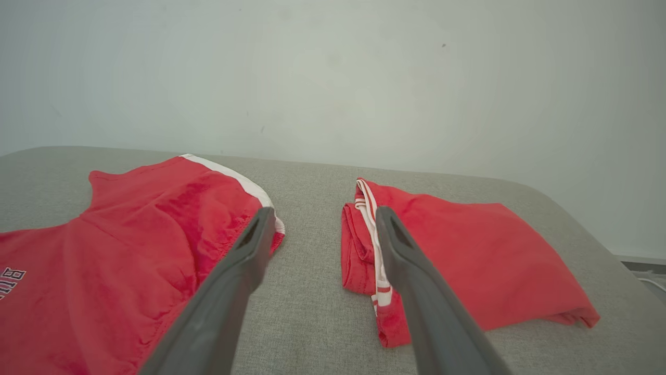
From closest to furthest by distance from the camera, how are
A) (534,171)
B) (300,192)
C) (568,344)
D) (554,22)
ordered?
(568,344) → (300,192) → (554,22) → (534,171)

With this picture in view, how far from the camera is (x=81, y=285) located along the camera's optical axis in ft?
0.623

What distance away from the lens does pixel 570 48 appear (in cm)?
46.1

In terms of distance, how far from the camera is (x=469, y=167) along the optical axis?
1.974 ft

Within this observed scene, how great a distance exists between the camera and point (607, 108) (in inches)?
19.76

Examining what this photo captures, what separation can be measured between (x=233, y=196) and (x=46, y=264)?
0.180 meters

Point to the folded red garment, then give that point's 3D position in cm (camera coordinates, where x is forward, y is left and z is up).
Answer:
(458, 255), at (23.1, -11.6, -6.3)

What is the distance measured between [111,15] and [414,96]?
66.2 centimetres

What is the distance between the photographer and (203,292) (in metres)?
0.069

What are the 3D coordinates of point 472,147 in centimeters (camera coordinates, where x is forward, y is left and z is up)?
(57.7, -32.2, 8.8)

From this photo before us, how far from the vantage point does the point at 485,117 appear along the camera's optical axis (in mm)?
540

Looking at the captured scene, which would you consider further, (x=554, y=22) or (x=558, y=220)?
(x=554, y=22)

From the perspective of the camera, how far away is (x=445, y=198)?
0.367 metres

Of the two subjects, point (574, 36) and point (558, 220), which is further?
point (574, 36)

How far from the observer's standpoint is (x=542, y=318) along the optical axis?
21.5cm

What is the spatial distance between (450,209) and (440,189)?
0.400ft

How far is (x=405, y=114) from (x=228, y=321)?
21.93 inches

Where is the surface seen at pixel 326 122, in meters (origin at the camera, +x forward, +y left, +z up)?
(0.580, 0.011, 0.146)
